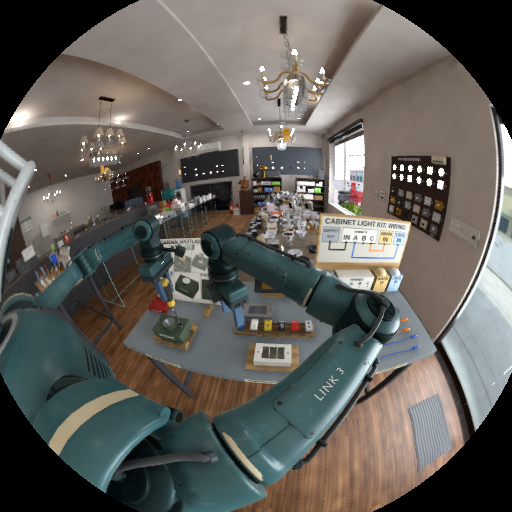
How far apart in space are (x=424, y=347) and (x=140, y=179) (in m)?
8.282

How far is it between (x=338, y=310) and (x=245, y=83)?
3.442m

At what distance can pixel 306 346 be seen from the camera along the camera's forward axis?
516 millimetres

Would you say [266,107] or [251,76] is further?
[266,107]

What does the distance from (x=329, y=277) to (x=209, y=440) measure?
23.6 centimetres

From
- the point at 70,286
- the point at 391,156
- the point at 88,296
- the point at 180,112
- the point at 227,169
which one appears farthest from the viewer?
the point at 227,169

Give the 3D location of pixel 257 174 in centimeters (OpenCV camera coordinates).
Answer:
(4.9, -266.7, 511.3)

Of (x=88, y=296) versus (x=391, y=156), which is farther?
(x=88, y=296)

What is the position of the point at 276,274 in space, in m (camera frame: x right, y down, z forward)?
(0.031, 0.028, 0.252)

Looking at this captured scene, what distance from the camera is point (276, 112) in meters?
3.294

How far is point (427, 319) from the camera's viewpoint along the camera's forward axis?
1.048 metres

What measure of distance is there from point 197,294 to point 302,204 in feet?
8.649

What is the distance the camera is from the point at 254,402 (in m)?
0.102

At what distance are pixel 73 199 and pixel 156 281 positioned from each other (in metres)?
8.207

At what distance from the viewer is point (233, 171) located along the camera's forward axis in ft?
17.763

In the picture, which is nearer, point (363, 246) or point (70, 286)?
point (70, 286)

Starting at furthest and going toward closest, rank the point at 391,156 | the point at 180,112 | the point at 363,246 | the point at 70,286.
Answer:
the point at 180,112 → the point at 391,156 → the point at 363,246 → the point at 70,286

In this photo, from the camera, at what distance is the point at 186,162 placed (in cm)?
537.3

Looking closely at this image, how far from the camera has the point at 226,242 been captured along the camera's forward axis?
295 millimetres

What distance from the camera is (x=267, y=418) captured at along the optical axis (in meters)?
0.084

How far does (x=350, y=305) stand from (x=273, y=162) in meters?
5.930

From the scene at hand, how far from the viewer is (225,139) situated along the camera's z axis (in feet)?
16.336

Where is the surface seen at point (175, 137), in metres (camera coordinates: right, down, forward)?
(-2.481, -3.652, 3.917)
